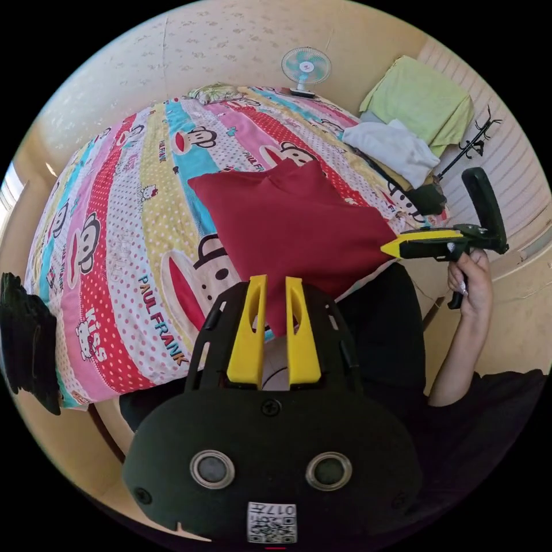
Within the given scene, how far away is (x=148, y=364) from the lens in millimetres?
205

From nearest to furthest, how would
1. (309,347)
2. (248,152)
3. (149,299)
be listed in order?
(309,347)
(149,299)
(248,152)

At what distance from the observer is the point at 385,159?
40.5 cm

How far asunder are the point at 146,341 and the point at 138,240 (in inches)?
8.05

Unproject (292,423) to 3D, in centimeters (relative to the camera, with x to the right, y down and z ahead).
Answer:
(0.5, 4.7, 4.1)

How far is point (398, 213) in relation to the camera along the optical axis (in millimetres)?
406

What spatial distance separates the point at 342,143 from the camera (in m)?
0.50

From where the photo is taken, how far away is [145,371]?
0.662 feet

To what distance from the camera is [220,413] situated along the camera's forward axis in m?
0.04

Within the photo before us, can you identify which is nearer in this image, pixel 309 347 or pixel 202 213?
pixel 309 347

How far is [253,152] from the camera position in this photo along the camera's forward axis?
401mm

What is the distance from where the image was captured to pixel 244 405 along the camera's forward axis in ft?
0.15

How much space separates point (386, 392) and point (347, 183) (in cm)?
55.7

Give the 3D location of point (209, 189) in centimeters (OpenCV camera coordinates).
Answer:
(-12.6, -16.9, 25.3)

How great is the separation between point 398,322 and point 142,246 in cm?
57.7

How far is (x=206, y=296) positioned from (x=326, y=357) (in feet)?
0.75

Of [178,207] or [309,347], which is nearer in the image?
[309,347]

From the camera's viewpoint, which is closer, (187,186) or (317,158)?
(187,186)

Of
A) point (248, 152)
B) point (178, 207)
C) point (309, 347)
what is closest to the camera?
point (309, 347)

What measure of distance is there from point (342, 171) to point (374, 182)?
0.13 metres

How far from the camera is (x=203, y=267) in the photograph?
263 mm

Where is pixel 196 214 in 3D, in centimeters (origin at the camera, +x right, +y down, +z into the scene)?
(-16.9, -13.9, 29.6)

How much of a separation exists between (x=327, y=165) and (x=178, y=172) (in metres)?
0.45
